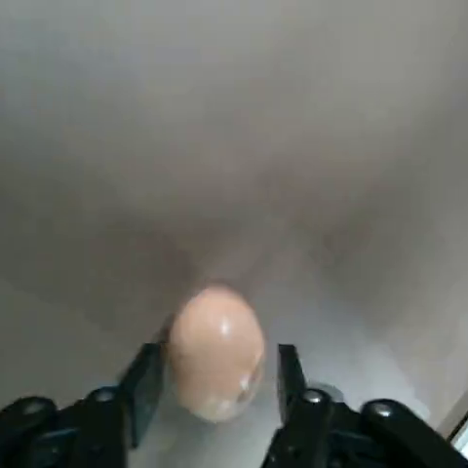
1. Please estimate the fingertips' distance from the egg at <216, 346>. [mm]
~20 millimeters
